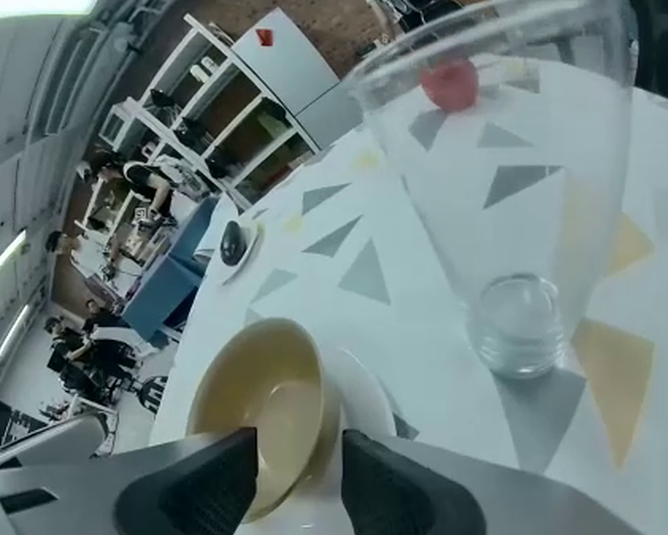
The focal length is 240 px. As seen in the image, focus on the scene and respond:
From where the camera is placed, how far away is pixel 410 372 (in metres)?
0.129

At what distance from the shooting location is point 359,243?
0.232 m

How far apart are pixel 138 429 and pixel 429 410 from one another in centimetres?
317.4

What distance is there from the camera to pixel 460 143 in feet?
0.799

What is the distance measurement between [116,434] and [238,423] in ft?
13.304

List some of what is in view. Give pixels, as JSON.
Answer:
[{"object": "white plate", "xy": [307, 531]}]

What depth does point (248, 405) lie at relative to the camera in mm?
150

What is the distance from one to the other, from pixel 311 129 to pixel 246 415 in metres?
2.451

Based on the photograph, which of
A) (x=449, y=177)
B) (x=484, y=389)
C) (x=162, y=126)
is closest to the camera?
(x=484, y=389)

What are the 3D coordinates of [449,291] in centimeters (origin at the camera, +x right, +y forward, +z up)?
(7.4, 14.9, -1.3)

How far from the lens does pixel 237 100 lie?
7.588 ft

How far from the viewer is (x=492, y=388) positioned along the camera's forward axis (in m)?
0.100

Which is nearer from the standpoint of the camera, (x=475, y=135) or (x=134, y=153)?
(x=475, y=135)

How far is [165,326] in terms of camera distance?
54.13 inches

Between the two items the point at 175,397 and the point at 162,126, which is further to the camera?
the point at 162,126

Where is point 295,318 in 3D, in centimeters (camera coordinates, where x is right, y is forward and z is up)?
(-3.5, 21.5, -4.6)

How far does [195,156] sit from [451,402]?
9.090 ft

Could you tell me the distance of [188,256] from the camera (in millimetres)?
1041
